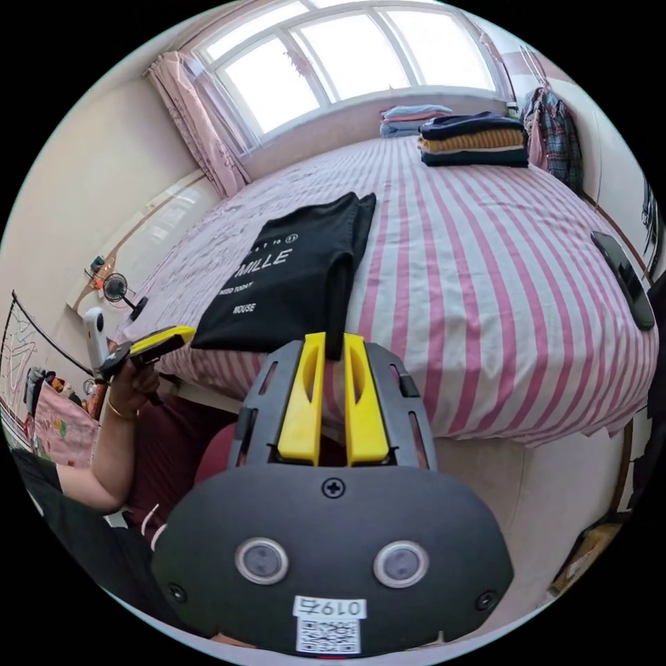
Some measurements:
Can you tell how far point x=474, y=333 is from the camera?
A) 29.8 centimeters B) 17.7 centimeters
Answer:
B
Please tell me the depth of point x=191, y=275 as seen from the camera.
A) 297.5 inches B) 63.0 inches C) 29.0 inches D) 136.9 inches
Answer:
C
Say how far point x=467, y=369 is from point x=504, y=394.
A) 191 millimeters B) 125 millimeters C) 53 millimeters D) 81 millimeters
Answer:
C
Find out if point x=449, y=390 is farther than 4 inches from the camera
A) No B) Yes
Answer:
B
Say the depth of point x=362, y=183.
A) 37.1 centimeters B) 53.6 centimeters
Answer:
B
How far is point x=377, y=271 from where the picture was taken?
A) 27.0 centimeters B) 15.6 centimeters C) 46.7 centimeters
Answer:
A
